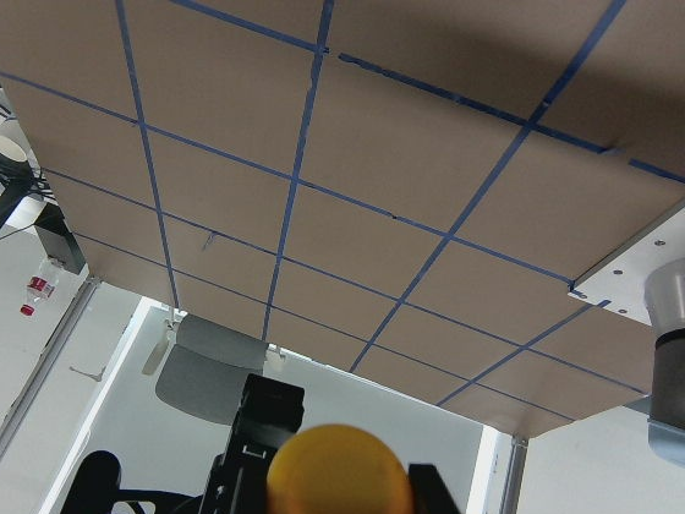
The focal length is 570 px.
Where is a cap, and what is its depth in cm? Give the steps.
Location: (338, 502)
Edges: (268, 505), (412, 505)
Size in the image = 412 − 268 = 144 px
Actual size ≈ 3.5 cm
Depth = focal length × actual size ÷ size in the image = 570 × 3.5 ÷ 144 = 13.9 cm
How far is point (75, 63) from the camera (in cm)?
77.1
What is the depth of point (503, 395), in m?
1.277
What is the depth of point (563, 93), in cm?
56.3
